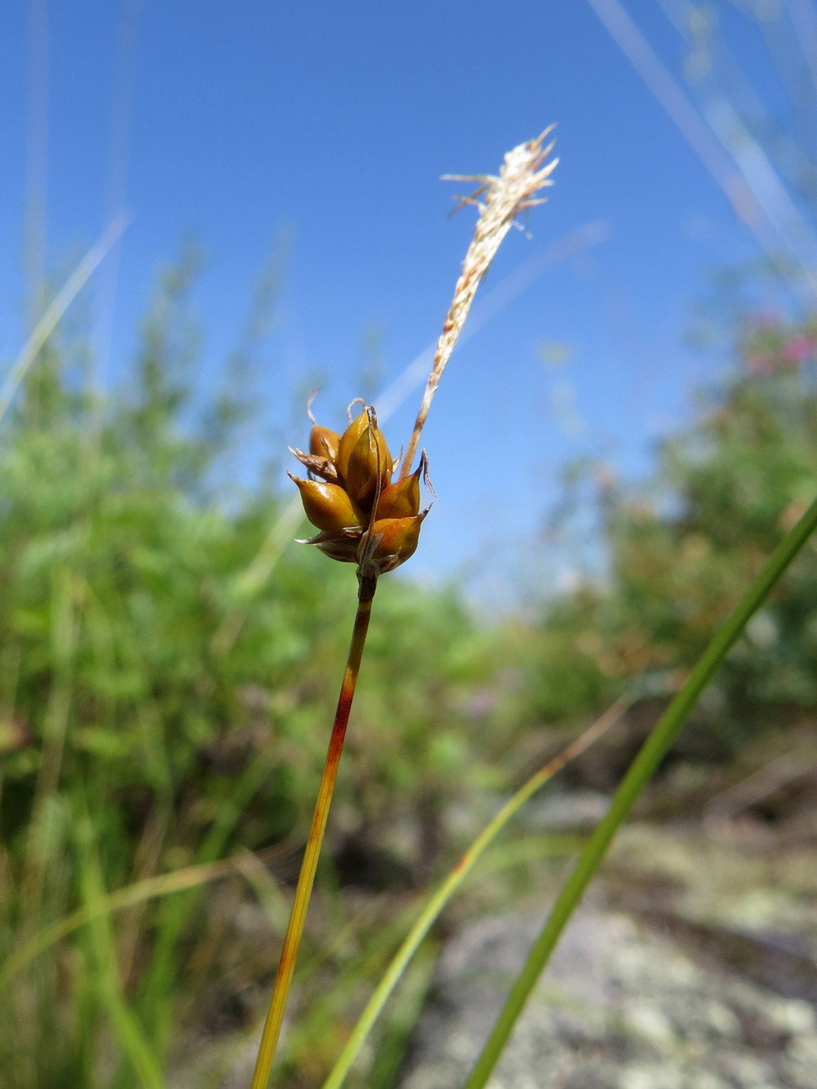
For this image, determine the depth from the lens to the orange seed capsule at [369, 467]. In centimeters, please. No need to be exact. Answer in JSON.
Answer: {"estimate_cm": 3}
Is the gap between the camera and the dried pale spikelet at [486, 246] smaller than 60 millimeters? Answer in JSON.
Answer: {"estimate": true}
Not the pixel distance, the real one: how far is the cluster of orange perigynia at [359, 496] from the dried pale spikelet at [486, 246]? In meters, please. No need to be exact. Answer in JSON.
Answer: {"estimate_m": 0.01}
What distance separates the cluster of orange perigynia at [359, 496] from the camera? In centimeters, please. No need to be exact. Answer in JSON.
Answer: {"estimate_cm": 3}
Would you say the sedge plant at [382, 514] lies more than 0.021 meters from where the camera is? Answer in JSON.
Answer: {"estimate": true}
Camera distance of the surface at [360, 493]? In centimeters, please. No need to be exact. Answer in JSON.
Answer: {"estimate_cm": 3}
